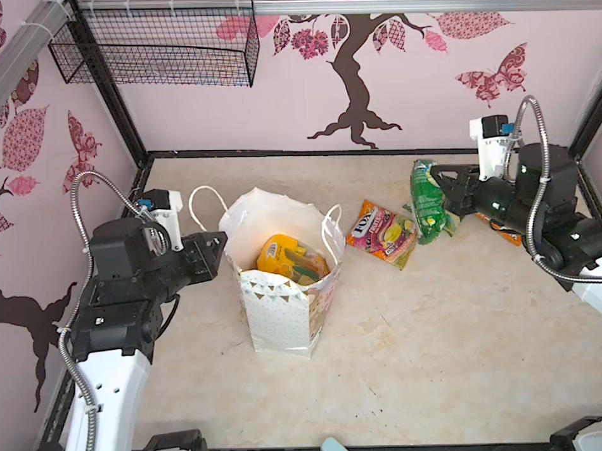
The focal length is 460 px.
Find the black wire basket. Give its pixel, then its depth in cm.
(208, 33), 96.8 cm
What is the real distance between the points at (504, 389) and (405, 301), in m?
0.24
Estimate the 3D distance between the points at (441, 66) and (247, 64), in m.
0.48
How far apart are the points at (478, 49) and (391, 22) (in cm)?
21.9
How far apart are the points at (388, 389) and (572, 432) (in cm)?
30.6
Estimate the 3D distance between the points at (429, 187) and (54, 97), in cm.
69.5
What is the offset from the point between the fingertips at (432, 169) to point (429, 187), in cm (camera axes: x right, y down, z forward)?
-0.5, 2.9, -0.1
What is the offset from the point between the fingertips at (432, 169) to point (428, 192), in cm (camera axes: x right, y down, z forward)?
-0.7, 3.7, 0.2
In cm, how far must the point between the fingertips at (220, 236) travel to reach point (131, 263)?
21.5
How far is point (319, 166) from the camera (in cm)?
121.4
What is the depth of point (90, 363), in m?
0.47
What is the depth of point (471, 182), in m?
0.65
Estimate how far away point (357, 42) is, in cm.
104.6
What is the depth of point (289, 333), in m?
0.80
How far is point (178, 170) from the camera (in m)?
1.21
